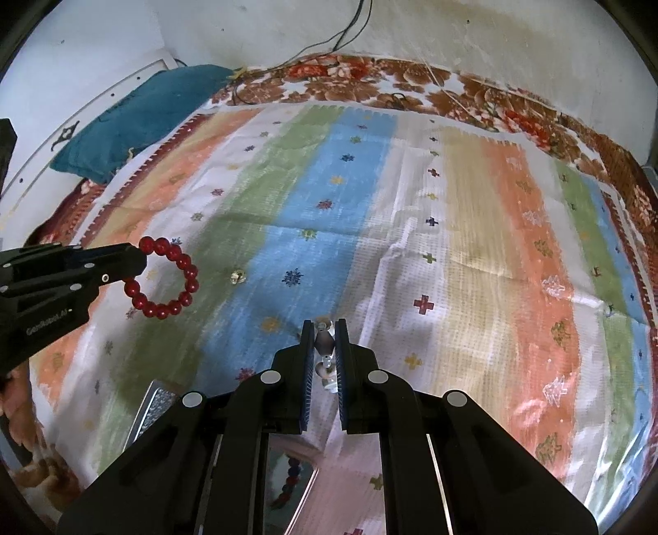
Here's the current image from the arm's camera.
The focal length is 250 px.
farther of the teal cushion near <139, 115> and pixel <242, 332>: The teal cushion near <139, 115>.
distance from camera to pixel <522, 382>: 18.0 centimetres.
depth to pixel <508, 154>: 39.1 centimetres.
